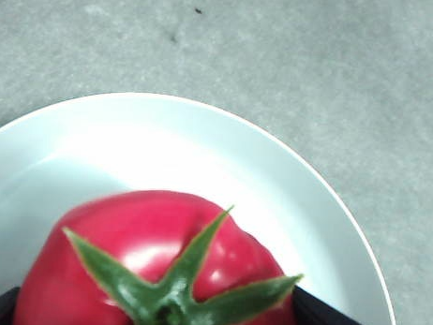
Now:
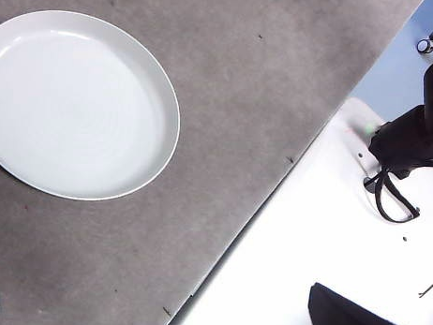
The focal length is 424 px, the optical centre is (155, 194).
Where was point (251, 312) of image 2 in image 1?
out of view
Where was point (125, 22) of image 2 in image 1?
[205, 72]
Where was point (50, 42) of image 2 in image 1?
[61, 173]
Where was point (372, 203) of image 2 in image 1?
out of view
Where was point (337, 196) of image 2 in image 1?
out of view
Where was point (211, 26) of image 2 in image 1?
[368, 34]
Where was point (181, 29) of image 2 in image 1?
[315, 56]
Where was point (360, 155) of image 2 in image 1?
out of view
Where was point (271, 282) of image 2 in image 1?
out of view
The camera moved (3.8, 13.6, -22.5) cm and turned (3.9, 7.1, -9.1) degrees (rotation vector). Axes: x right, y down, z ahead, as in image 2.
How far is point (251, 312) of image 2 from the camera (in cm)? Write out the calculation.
Match in image 1: out of view, so can't triangulate
Estimated depth ≈ 37.7 cm
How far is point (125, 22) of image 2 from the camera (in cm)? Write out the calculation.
Match in image 1: (205, 72)
Lens distortion: small
Without the rotation = (205, 72) rotated by (-3.9, -7.1, 9.1) degrees = (168, 109)
Disparity in y = 109 - 22 = 87 px
Pixels from centre = 109 - 194 = -85 px
Depth = (focal length · move down - pixels from centre · move ahead) / disparity = (424 · 13.6 - (-85) · (-22.5)) / 87 = (5766.4 - 1912.5) / 87 = 3853.9 / 87 = 44.3 cm
